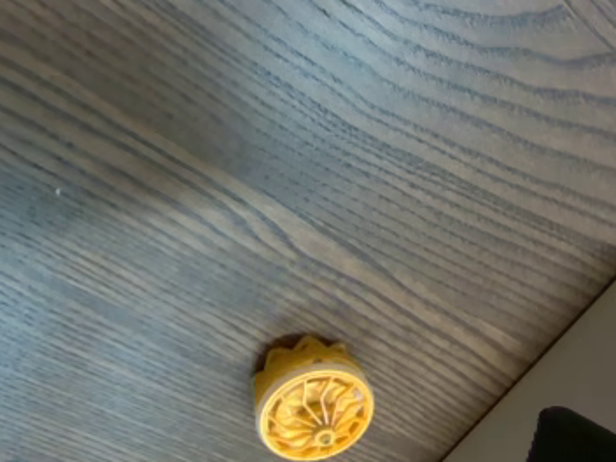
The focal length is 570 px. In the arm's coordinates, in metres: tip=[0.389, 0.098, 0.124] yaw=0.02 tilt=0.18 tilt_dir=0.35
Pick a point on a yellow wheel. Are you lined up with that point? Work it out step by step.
Yellow wheel: pixel (312, 391)
Where the gripper would land: (196, 179)
Error right in the image: about 0.043 m
Error up in the image: about -0.088 m
Image right, in the arm's axes = (cos(yaw), sin(yaw)) = (cos(0.02), sin(0.02)) = (1.000, 0.020)
Image up, in the arm's axes = (-sin(yaw), cos(yaw)) = (-0.020, 1.000)
Move = error right * image right + error up * image up = 0.043 * (1.000, 0.020) + (-0.088) * (-0.020, 1.000) = (0.045, -0.087) m
Target = tip + move = (0.389, 0.098) + (0.045, -0.087) = (0.434, 0.011) m
Distance to move = sqrt(0.045^2 + (-0.087)^2) = 0.098 m
Lined up (within 0.02 m)? 0.098 >= 0.02, so no
